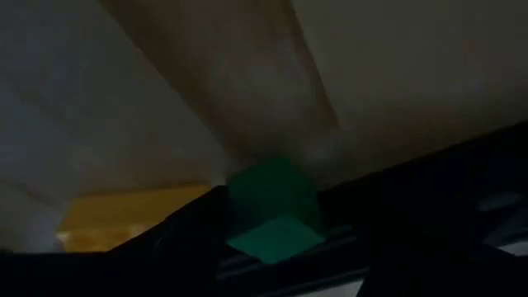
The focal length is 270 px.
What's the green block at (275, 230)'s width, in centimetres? 3.7
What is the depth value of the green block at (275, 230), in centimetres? 10.3
